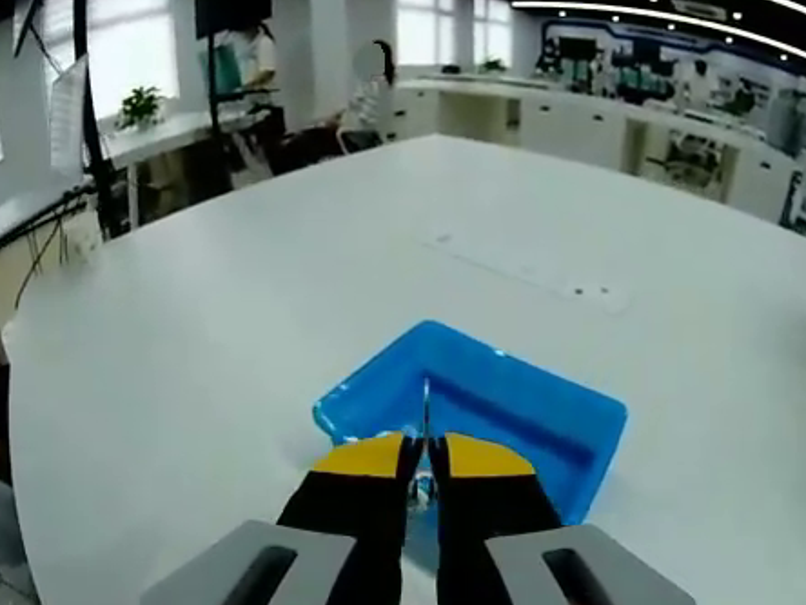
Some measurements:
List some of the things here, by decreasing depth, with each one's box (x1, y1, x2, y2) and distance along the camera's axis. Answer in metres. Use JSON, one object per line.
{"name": "black monitor", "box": [559, 36, 597, 60], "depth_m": 4.590}
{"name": "black monitor", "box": [634, 38, 661, 67], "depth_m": 4.058}
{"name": "white cabinet", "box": [385, 89, 441, 142], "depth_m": 3.215}
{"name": "white cabinet", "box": [519, 96, 626, 171], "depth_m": 2.293}
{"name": "green potted plant", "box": [116, 87, 162, 129], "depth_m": 2.220}
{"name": "white desk", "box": [105, 107, 249, 229], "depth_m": 1.562}
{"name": "blue plastic tray", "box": [312, 322, 626, 525], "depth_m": 0.233}

